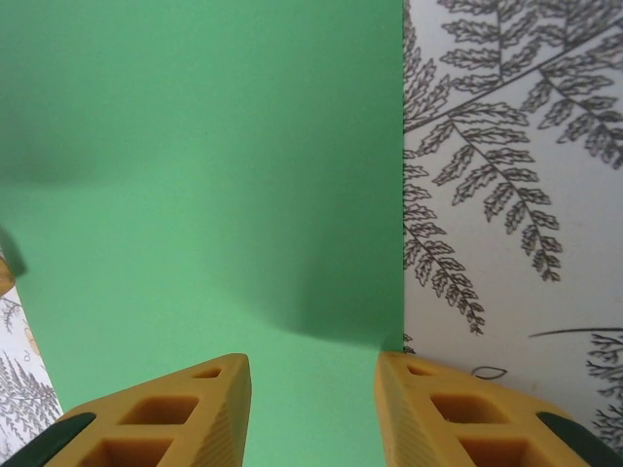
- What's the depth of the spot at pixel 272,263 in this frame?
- 3.9 inches
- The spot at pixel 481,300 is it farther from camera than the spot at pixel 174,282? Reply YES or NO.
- NO
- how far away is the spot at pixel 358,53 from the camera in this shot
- 2.8 inches
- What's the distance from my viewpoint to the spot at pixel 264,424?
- 4.9 inches
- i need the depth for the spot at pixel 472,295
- 3.0 inches
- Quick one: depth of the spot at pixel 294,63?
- 3.1 inches
